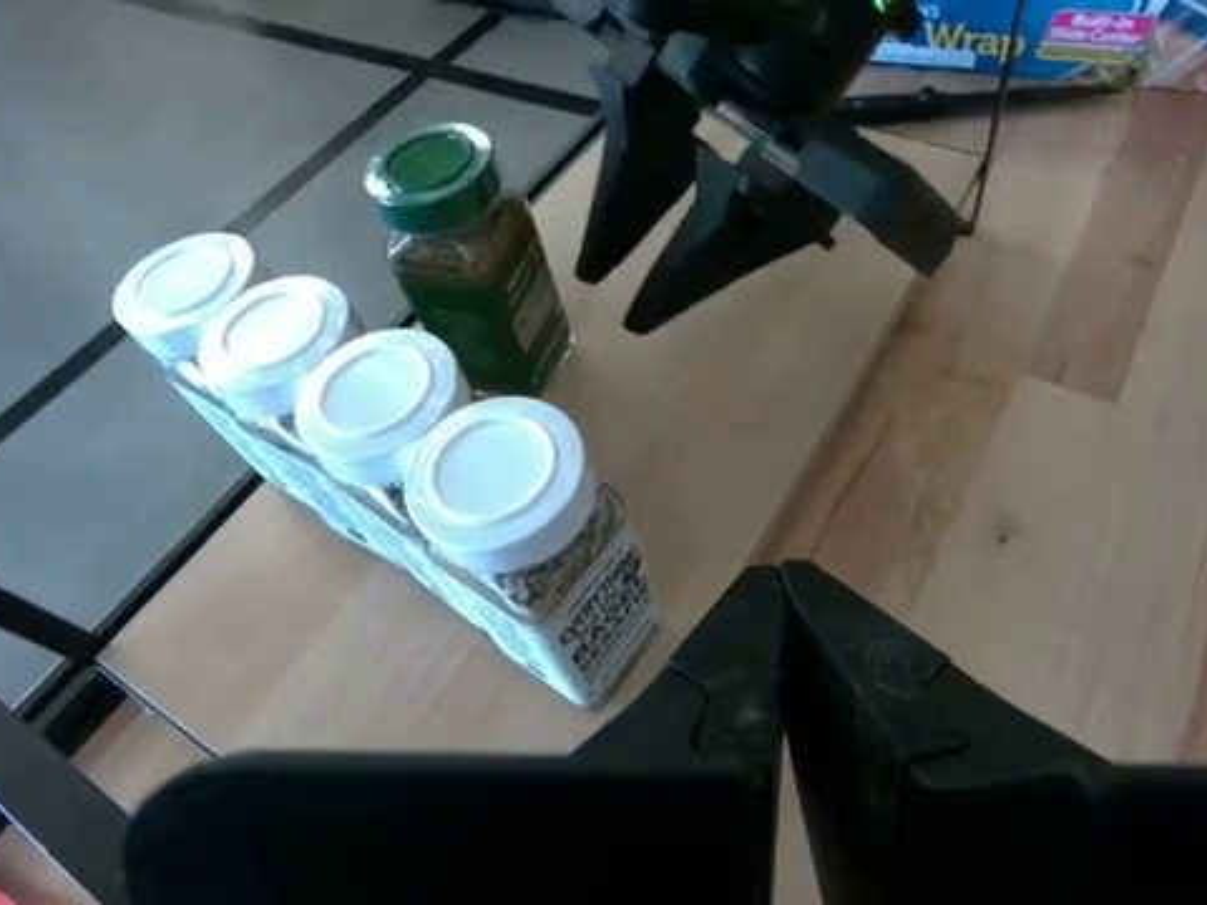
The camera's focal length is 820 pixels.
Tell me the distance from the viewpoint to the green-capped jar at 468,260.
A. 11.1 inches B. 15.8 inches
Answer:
A
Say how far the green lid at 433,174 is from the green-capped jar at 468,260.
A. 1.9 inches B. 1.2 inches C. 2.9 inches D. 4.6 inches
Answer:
B
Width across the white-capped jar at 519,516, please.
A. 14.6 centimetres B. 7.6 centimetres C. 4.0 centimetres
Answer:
C
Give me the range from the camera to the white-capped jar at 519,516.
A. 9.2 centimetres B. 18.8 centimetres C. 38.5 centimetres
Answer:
B
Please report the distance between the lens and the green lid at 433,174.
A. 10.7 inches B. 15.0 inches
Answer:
A
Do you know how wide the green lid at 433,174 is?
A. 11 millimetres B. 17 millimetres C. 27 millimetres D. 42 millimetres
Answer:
D
